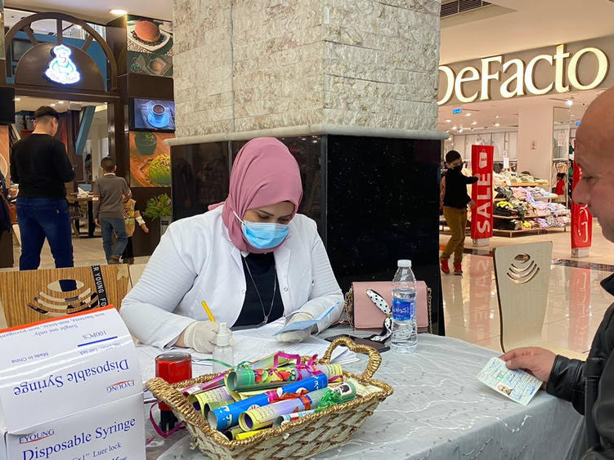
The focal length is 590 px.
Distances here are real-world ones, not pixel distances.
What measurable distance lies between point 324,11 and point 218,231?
1.18 meters

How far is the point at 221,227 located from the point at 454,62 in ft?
37.3

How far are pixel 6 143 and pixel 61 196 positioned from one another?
3.66 meters

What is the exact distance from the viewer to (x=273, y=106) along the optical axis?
2.97 meters

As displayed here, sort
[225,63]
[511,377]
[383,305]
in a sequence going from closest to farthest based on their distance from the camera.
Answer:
[511,377], [383,305], [225,63]

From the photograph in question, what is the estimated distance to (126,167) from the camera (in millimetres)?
9589

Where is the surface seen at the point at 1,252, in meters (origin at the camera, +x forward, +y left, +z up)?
(8.11, 4.05, -0.30)

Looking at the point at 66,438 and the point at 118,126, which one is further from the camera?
the point at 118,126

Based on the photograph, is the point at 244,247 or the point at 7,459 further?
the point at 244,247

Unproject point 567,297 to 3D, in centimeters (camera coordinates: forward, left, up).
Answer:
(601, -272, -71)

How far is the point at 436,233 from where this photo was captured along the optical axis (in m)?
3.09

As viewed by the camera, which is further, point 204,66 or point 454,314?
point 454,314

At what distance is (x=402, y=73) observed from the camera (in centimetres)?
294

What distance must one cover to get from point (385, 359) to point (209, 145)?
198 centimetres

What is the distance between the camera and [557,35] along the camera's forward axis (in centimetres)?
956

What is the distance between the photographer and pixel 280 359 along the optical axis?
134 centimetres

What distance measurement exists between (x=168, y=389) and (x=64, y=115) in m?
15.8

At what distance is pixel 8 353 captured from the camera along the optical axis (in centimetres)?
95

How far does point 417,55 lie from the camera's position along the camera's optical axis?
2.98 meters

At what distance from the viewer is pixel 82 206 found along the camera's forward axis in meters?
12.9

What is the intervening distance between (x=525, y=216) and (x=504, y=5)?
17.1 feet

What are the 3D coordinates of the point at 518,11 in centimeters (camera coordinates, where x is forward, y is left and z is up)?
(819, -299, 308)

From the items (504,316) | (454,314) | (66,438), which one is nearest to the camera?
(66,438)
